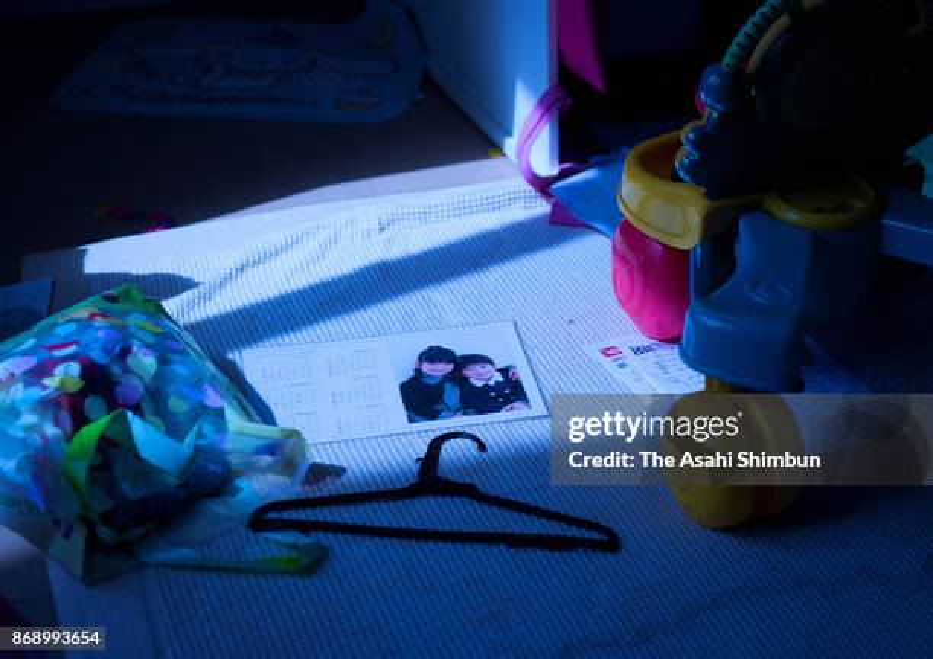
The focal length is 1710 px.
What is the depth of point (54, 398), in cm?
176.9
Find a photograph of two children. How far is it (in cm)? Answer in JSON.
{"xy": [464, 376], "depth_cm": 200.6}
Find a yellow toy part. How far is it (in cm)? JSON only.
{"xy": [671, 197], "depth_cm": 189.5}
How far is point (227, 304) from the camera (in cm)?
215.1
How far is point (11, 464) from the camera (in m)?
1.749
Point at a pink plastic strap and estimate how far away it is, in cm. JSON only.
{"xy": [535, 128], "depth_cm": 241.5}
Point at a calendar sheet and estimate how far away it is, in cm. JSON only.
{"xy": [395, 382], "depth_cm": 199.8}
